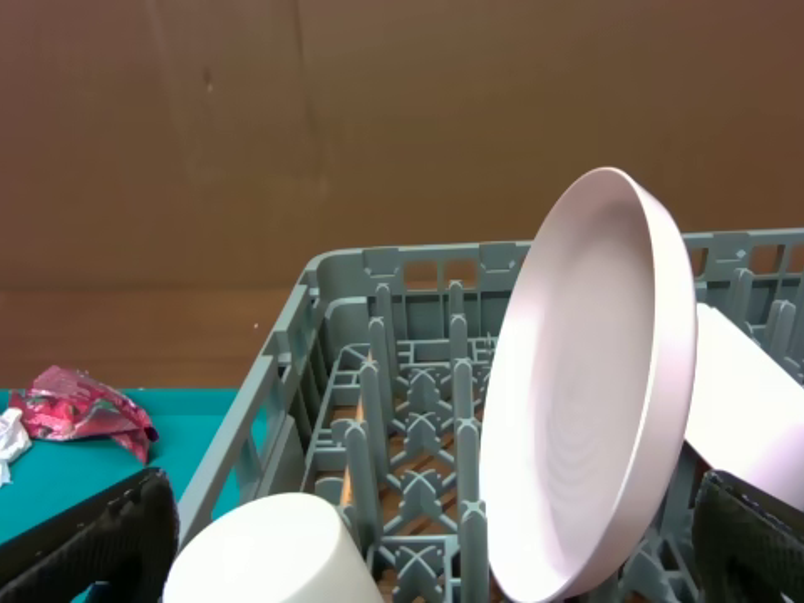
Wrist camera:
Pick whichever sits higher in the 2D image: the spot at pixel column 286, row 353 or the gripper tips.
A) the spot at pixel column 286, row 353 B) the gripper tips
A
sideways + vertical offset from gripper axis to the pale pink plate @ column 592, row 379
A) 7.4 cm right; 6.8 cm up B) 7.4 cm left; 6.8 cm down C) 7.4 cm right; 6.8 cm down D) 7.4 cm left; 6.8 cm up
C
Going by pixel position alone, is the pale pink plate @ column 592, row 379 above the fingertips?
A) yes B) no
A
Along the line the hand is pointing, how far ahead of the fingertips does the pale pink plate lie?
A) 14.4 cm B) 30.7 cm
A
